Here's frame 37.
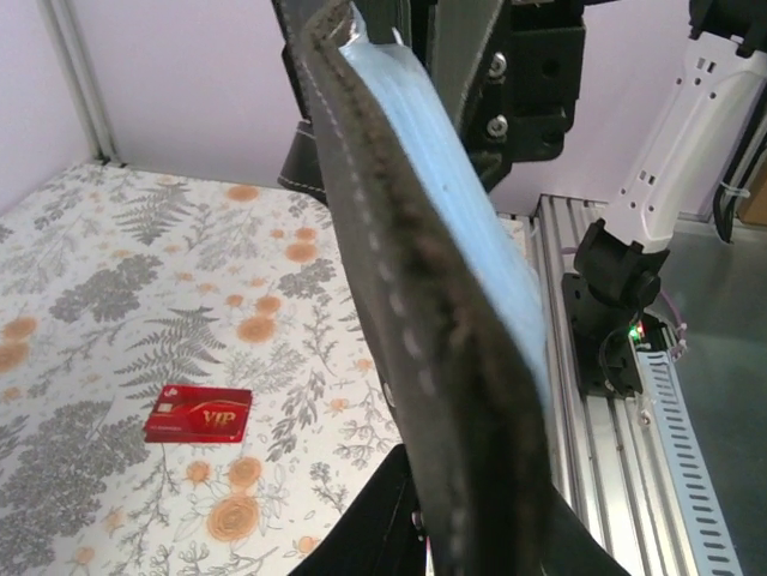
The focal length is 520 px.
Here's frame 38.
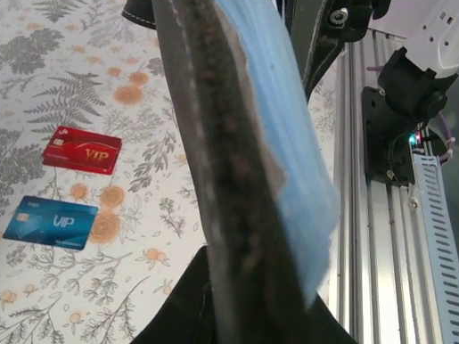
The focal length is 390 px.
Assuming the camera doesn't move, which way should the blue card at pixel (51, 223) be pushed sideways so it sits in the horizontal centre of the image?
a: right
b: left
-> a: right
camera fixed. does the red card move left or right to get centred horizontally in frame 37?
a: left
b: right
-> b: right
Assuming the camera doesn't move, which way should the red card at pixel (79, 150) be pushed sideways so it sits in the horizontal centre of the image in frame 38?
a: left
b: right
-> b: right
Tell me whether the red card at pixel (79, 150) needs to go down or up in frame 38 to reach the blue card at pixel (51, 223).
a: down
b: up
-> a: down
